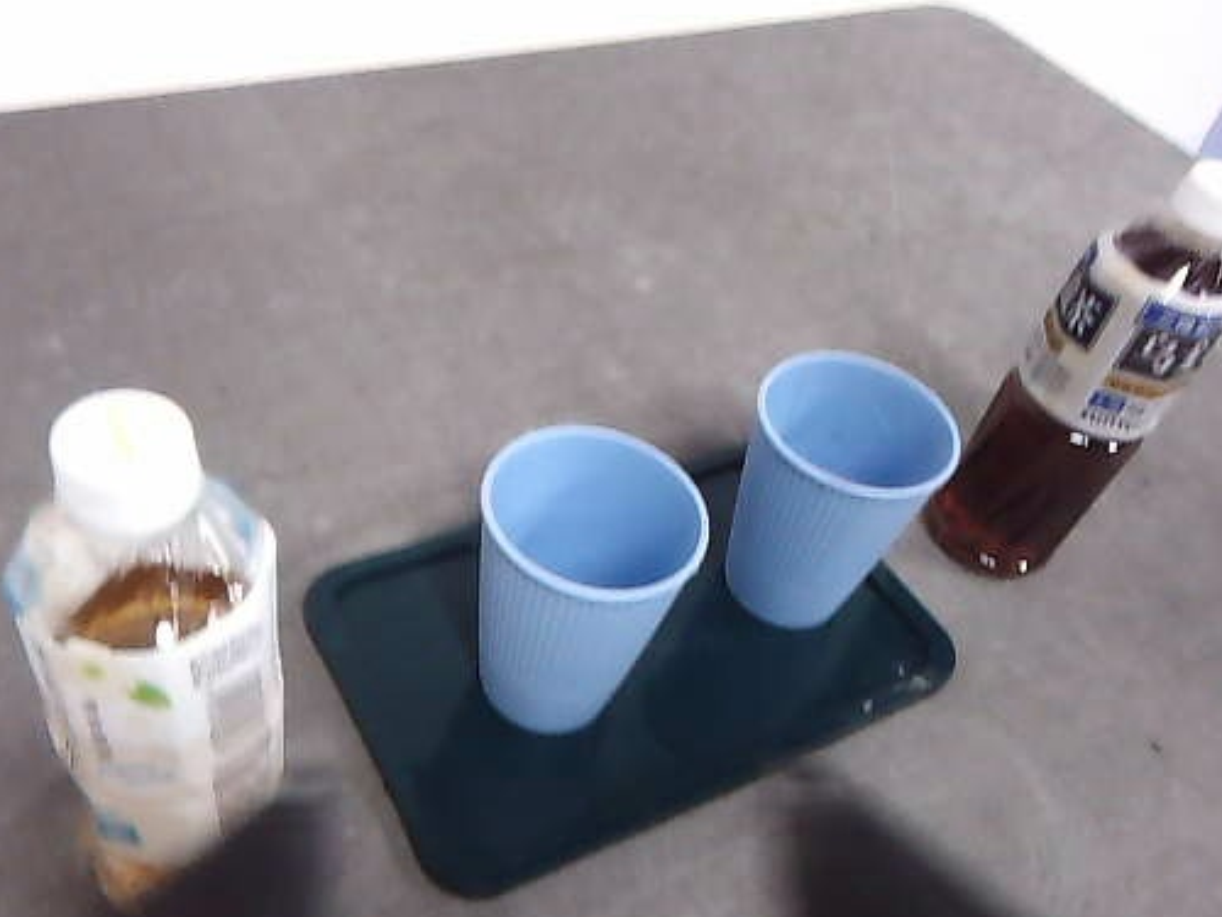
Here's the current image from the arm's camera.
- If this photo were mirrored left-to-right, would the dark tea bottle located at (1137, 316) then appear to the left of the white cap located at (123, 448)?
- yes
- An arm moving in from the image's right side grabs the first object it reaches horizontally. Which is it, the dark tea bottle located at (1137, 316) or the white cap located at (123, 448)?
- the dark tea bottle
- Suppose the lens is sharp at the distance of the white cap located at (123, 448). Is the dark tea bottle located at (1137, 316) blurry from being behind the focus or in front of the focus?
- behind the focus
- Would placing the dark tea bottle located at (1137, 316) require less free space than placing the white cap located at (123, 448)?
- no
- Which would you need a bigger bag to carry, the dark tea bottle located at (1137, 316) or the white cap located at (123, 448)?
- the dark tea bottle
